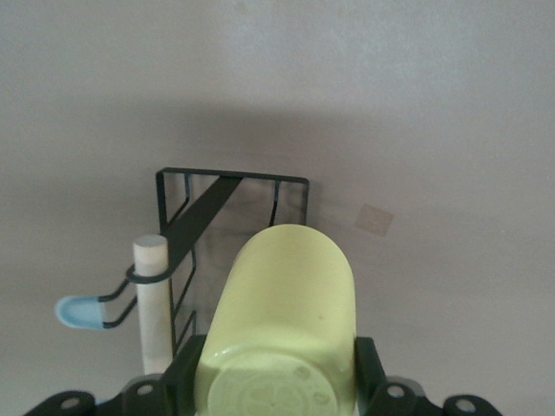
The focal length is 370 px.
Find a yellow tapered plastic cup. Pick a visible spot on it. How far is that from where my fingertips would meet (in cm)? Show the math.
Where the fingertips would meet: pixel (283, 354), depth ≈ 16.4 cm
Yellow tapered plastic cup: pixel (274, 375), depth ≈ 12.1 cm
Ahead = object depth − fingertip depth = 12.1 − 16.4 = -4.3 cm
Right of the fingertips ≈ 0.0 cm
Down from the fingertips ≈ -0.9 cm
Distance = √(ahead² + right² + down²) = √((-4.3)² + 0.0² + (-0.9)²) = 4.4 cm
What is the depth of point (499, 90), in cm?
28.9
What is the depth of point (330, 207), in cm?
32.9
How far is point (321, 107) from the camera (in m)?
0.30
